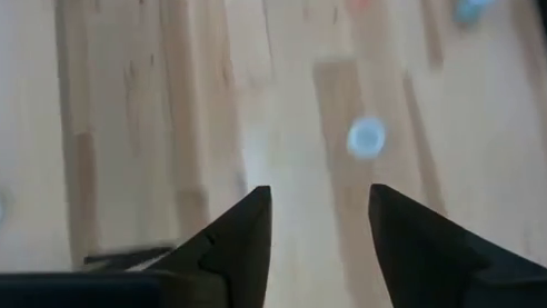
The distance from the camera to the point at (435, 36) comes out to 36 cm.
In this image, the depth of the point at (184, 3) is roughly 42 cm.
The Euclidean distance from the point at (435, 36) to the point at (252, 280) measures 37 cm.
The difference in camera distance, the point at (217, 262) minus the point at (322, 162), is -31 cm.
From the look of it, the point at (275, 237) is 38 cm from the camera.
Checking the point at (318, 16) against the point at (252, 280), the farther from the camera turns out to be the point at (318, 16).
